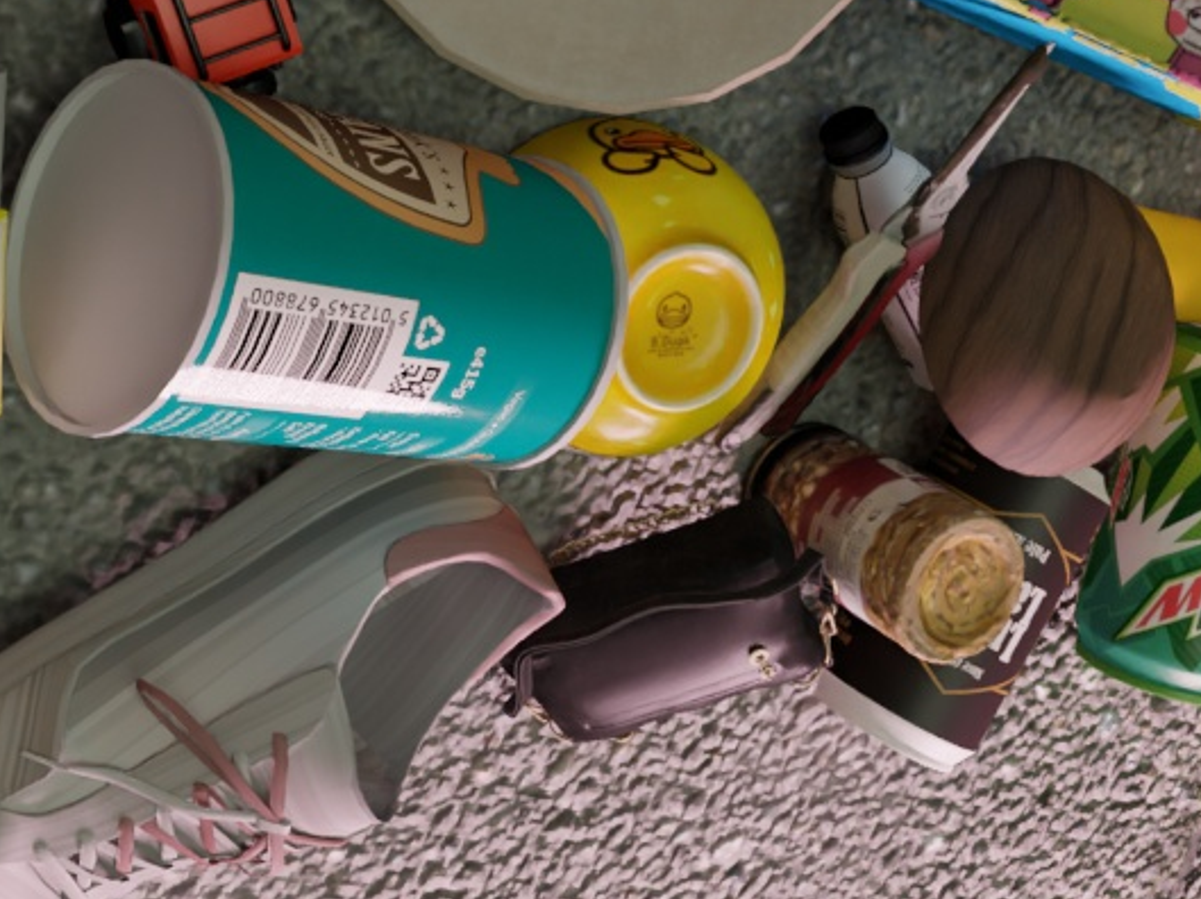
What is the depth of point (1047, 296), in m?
0.751
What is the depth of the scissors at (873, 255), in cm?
72.8
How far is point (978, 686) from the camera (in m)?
0.776
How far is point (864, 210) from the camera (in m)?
0.755
